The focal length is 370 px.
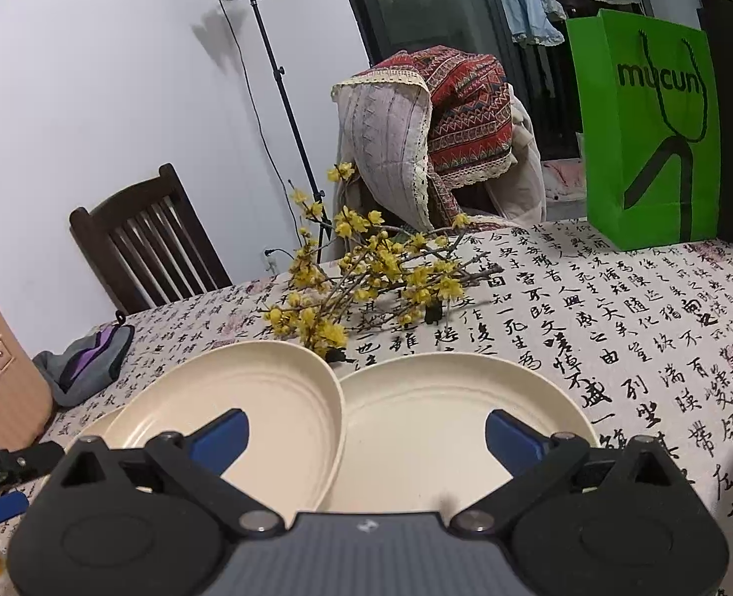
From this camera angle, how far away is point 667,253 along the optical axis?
0.325m

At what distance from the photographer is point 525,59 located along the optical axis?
193.5 cm

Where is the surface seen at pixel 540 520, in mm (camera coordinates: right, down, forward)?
(29, 36, 48)

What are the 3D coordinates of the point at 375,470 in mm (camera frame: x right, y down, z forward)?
(6, 109, 217)

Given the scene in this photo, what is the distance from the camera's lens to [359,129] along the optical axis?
0.857m

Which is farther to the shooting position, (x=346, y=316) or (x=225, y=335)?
(x=225, y=335)

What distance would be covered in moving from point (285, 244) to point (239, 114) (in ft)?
2.217

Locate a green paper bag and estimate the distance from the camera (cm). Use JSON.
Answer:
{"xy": [651, 141], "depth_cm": 28.3}

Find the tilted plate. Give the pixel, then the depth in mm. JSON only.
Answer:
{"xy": [269, 404], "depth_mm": 243}

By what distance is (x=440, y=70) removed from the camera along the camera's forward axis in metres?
0.760

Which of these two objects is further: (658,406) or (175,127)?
(175,127)

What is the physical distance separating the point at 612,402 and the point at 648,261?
22.2 centimetres

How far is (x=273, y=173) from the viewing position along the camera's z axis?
5.864ft

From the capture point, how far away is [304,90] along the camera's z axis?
1.410m

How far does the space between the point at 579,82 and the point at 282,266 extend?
1.427 m

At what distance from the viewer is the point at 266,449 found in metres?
0.220

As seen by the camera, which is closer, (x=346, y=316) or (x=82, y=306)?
(x=346, y=316)

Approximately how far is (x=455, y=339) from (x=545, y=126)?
3.102 meters

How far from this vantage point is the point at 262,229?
156.5 centimetres
